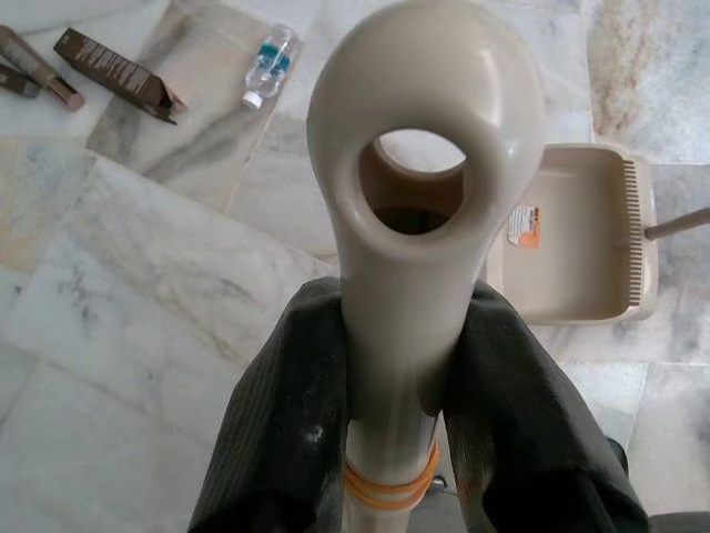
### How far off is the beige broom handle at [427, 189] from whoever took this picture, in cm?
Approximately 6.8 centimetres

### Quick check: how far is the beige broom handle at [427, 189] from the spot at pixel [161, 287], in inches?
Approximately 27.6 inches

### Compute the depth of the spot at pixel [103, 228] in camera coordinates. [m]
Approximately 0.702 metres

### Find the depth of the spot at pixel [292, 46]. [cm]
Approximately 72.3 centimetres

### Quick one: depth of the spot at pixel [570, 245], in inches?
Approximately 26.3 inches

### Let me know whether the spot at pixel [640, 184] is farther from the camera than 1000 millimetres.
No

